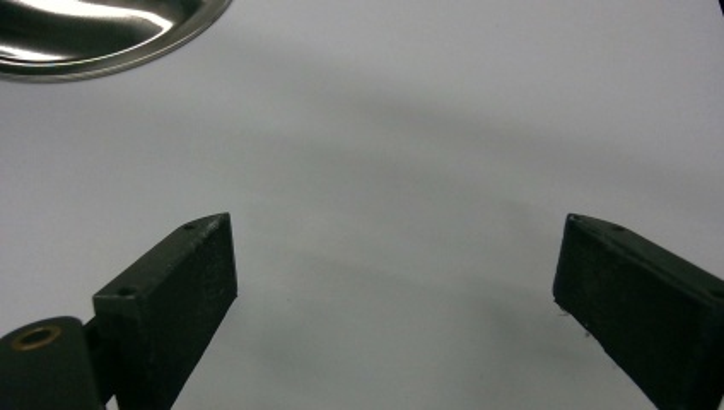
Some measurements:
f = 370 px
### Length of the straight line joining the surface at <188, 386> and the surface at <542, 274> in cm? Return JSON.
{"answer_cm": 11.0}

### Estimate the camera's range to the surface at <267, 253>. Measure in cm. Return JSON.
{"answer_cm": 12.0}

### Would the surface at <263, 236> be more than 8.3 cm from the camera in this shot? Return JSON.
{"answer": true}

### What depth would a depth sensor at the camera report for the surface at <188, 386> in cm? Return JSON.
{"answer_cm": 10.1}

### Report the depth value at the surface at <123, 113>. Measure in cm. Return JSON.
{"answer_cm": 14.7}

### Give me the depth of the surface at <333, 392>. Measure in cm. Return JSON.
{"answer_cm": 10.1}

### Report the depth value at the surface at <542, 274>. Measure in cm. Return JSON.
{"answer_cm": 11.9}

